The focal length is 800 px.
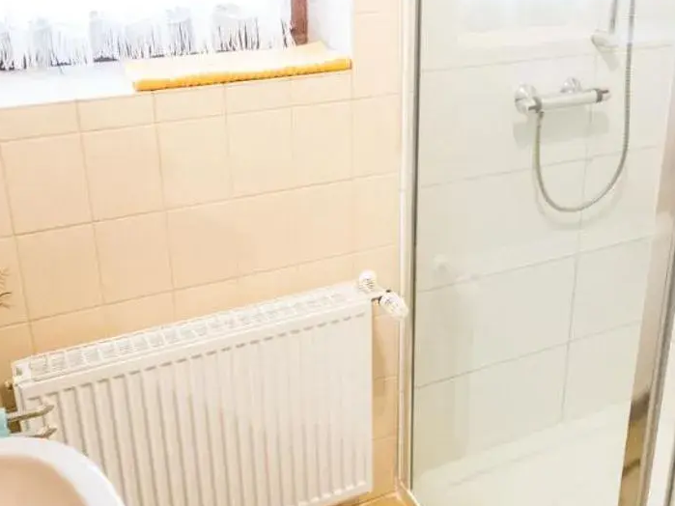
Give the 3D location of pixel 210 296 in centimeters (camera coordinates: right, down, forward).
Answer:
(-27, 9, 175)

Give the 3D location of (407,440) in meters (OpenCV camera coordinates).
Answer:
(0.19, 0.49, 2.15)

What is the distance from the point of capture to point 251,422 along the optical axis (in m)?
1.80

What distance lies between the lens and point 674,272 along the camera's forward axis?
3.73 ft

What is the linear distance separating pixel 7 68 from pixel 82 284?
0.46 m

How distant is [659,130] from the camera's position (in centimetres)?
130

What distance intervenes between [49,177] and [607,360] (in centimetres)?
118

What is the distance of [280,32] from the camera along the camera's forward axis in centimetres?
174

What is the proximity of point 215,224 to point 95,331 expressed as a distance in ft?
1.05

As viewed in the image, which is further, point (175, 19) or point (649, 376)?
point (175, 19)

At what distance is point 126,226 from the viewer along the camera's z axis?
1615 millimetres

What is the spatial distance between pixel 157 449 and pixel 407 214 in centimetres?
74

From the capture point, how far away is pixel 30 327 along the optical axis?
1.64 metres

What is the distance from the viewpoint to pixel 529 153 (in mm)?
1785

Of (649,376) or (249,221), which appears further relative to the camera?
(249,221)

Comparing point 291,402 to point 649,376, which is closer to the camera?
point 649,376

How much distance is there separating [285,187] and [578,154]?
663mm

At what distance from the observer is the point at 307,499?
197 centimetres

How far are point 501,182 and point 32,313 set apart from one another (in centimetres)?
102

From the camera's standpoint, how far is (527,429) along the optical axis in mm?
2080

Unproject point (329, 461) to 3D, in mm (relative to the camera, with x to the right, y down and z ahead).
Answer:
(-10, 483, 1949)
